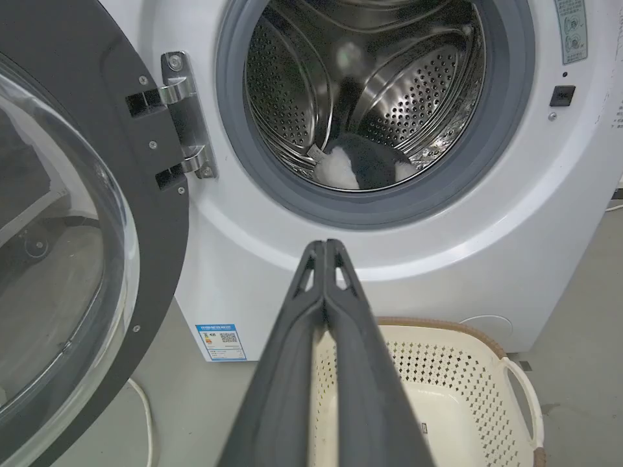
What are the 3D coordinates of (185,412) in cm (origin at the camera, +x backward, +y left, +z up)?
(-57.1, 22.4, -31.8)

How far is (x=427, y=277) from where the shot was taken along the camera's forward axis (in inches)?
17.98

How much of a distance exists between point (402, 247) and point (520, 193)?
166mm

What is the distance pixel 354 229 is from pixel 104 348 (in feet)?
1.000

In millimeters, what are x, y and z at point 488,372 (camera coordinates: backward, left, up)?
(-462, -262, -207)

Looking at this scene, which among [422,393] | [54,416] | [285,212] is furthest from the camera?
[422,393]

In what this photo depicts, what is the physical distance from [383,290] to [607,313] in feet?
1.819

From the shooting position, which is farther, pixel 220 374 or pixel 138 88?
pixel 220 374

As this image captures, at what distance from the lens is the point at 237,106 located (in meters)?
0.347

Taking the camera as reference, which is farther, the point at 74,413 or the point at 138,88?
the point at 138,88

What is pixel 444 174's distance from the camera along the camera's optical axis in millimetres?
413

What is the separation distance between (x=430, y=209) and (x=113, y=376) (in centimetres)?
41.0

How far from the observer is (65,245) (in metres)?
0.274

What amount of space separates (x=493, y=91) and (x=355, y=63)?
0.367 meters

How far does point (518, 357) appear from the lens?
0.586 m

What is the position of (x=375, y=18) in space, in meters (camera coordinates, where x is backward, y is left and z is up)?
(-0.584, -0.121, 0.413)

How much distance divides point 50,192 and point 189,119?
0.159m

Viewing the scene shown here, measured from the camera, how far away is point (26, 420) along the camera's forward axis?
0.818 feet

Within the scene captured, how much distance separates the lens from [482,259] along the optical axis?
43.3 cm

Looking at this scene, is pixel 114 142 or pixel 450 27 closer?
pixel 114 142

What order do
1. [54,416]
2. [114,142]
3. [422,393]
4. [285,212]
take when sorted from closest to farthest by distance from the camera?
[54,416] < [114,142] < [285,212] < [422,393]

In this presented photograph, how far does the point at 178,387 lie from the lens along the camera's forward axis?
60.8cm

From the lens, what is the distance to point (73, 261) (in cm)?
28.6
